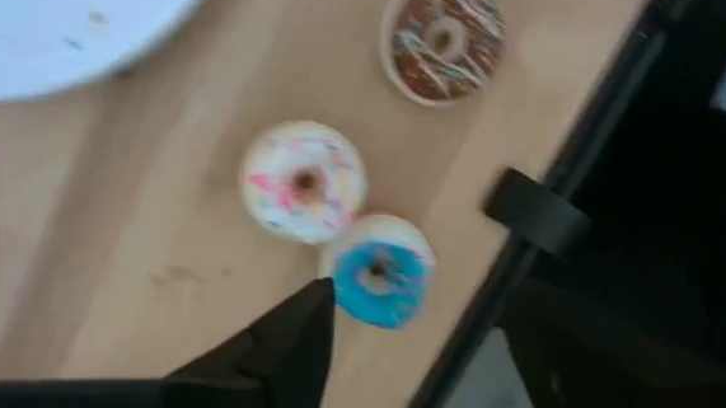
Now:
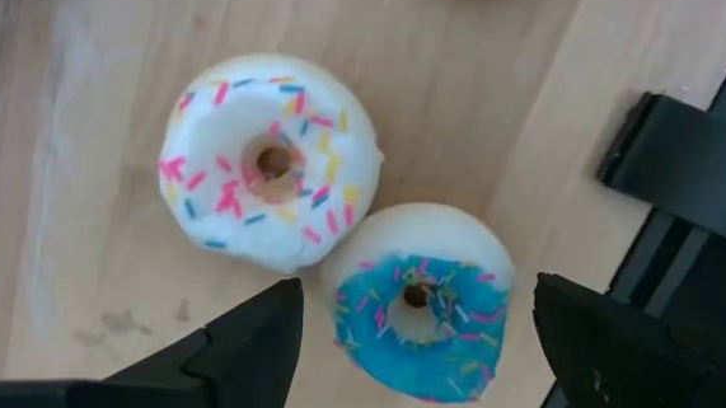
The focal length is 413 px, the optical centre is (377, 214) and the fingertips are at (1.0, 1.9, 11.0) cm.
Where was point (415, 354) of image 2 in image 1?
[374, 300]
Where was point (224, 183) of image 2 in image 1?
[283, 190]
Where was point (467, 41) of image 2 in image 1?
[417, 130]
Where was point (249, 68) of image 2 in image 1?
[307, 131]
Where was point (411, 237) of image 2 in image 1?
[380, 233]
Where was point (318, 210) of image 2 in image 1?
[334, 212]
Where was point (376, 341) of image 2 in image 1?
[353, 290]
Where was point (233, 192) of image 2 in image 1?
[287, 196]
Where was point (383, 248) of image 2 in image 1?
[365, 237]
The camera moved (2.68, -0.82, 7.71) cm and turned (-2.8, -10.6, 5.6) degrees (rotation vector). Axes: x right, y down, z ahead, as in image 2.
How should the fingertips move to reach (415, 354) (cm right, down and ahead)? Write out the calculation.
In image 1: (374, 300)
Lens distortion: small
With the camera's turn undone = (374, 300) rotated by (2.8, 10.6, -5.6) degrees = (458, 277)
Parallax in y = 277 - 354 = -77 px
Pixels from centre = 277 - 214 = 63 px
Depth = (focal length * move down - pixels from centre * move ahead) / parallax = (413 * (-0.82) - 63 * 7.71) / (-77) = (-338.66 - 485.73) / (-77) = -824.39 / (-77) = 10.7 cm
Right of the camera = (x - centre x) * depth / focal length = (415 - 377) * 10.7 / 413 = 1.0 cm
Down from the camera = (y - centre y) * depth / focal length = (354 - 214) * 10.7 / 413 = 3.6 cm
Offset = (right, down, depth) - fingertips = (1.0, 3.6, 10.7) - (1.0, 1.9, 11.0) = (0.0, 1.7, -0.3) cm
Between the fingers? maybe
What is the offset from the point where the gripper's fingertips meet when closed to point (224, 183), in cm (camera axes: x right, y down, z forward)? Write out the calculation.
In image 1: (283, 190)
Lens distortion: small
With the camera's turn undone = (283, 190) rotated by (2.8, 10.6, -5.6) degrees = (358, 176)
Parallax in x = 358 - 224 = 134 px
Pixels from centre = 358 - 377 = -19 px
Depth = (focal length * move right - pixels from centre * move ahead) / parallax = (413 * 2.68 - (-19) * 7.71) / 134 = (1106.84 - (-146.49)) / 134 = 1253.33 / 134 = 9.4 cm
Right of the camera = (x - centre x) * depth / focal length = (224 - 377) * 9.4 / 413 = -3.5 cm
Down from the camera = (y - centre y) * depth / focal length = (183 - 214) * 9.4 / 413 = -0.7 cm
Offset = (right, down, depth) - fingertips = (-3.5, -0.7, 9.4) - (1.0, 1.9, 11.0) = (-4.5, -2.6, -1.6) cm
Between the fingers? no
